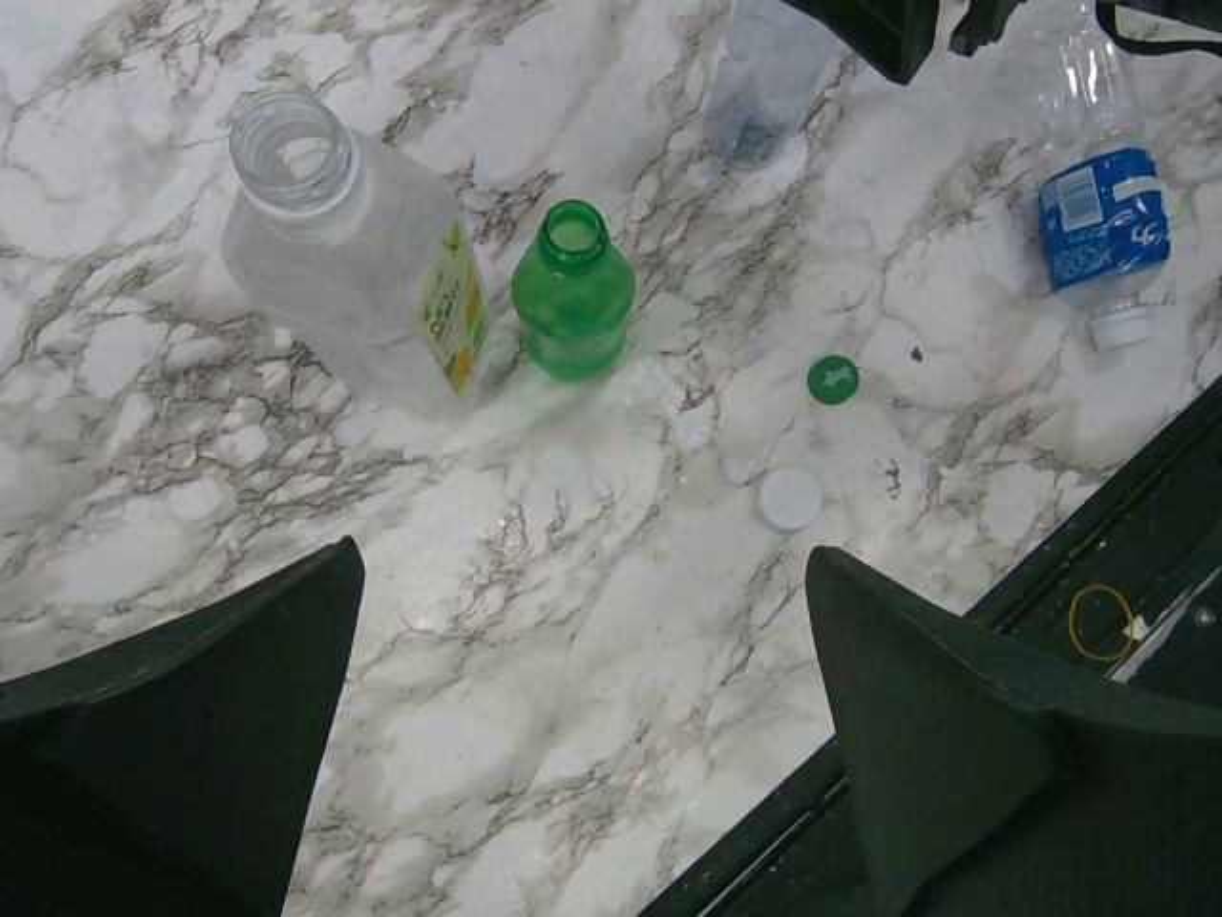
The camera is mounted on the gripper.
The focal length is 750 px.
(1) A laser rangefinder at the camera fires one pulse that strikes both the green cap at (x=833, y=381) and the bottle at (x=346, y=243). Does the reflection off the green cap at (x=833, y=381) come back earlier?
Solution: No.
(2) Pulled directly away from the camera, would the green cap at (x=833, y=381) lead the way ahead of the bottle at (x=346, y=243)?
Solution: Yes.
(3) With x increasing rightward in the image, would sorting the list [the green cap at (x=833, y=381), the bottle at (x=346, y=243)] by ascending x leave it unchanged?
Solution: No.
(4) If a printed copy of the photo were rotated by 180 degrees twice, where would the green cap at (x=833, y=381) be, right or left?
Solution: Right.
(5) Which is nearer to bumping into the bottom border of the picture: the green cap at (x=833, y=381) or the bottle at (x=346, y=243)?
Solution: The green cap.
